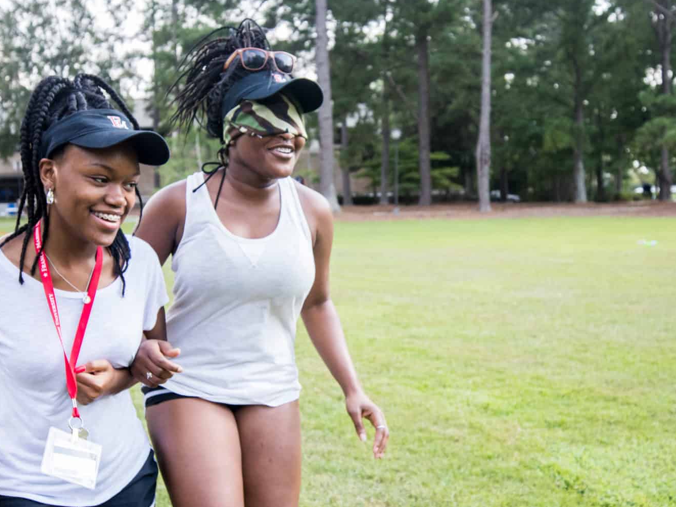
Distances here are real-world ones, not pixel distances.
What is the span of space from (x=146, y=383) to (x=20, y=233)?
23.8 inches

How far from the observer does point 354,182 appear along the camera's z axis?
65896 millimetres

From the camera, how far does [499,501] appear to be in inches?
169

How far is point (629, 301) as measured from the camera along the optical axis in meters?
10.7

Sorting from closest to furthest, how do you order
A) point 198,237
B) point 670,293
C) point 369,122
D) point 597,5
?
point 198,237 → point 670,293 → point 597,5 → point 369,122

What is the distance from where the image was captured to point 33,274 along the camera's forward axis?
2.32 m

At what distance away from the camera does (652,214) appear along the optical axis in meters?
33.9

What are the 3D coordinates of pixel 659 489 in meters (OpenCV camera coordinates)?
(1.83, 1.34, 4.43)

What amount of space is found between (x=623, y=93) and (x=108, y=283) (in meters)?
45.5

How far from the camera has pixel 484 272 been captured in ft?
46.8

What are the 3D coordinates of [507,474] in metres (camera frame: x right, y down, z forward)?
(1.01, 1.32, 4.67)

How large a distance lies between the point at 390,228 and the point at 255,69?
25409mm

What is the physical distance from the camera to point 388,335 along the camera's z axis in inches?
346

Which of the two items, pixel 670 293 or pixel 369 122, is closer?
pixel 670 293

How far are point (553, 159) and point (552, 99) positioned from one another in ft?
20.1

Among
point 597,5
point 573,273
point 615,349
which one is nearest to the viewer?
point 615,349

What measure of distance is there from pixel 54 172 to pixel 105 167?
17 centimetres

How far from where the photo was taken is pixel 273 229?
296cm

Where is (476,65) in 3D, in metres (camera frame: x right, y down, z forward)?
(7.72, -10.47, 44.26)

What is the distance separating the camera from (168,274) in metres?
12.9

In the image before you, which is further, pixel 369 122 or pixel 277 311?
pixel 369 122

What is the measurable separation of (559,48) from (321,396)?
39.6 m

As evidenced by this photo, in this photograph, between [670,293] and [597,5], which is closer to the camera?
[670,293]
